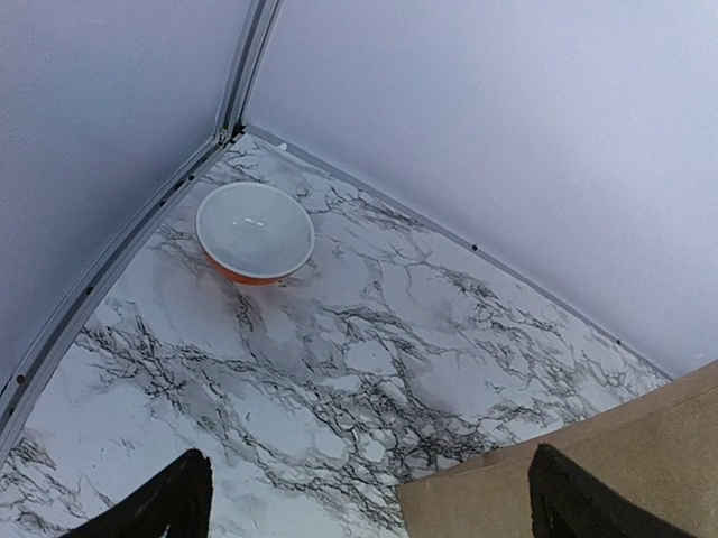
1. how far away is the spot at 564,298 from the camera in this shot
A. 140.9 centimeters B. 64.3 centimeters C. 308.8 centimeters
B
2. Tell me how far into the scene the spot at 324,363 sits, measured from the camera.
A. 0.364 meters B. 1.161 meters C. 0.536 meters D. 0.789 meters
A
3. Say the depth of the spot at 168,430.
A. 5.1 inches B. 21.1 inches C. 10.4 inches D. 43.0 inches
C
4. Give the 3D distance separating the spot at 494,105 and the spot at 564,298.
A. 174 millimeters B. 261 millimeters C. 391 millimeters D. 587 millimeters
C
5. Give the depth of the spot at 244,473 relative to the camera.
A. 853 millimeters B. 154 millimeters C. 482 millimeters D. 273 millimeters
D
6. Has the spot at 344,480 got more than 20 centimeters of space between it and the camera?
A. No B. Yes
B
